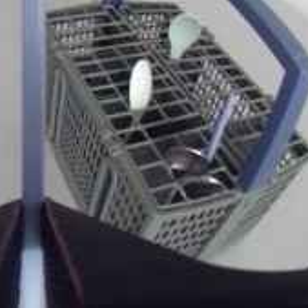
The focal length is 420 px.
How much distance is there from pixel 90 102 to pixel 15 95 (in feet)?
0.619

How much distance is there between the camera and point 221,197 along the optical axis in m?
0.252

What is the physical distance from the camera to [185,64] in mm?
339

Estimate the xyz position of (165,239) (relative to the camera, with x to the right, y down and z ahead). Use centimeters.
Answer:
(0.9, 5.6, 26.8)

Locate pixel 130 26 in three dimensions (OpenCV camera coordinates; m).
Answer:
(-0.018, -0.111, 0.352)

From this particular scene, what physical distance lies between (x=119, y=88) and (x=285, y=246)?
23.2 cm

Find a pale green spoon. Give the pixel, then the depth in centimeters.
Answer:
(181, 32), 30.9 centimeters

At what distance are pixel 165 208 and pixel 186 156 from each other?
0.043 meters

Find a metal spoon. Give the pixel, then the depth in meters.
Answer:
(185,161), 0.261 meters

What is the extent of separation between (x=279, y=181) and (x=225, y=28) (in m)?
0.432

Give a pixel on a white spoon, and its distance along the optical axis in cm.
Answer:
(141, 82), 27.2 cm

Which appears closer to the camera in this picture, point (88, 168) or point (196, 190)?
point (196, 190)

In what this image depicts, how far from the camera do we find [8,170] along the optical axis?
36.6 centimetres

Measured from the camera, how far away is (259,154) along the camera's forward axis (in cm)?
24.1

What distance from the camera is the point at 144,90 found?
275 mm

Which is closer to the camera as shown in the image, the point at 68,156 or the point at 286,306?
the point at 286,306

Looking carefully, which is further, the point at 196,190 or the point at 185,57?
the point at 185,57

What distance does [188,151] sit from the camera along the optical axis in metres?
0.264

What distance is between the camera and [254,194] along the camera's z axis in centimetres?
26.7

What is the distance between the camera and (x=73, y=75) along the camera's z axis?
0.296 meters
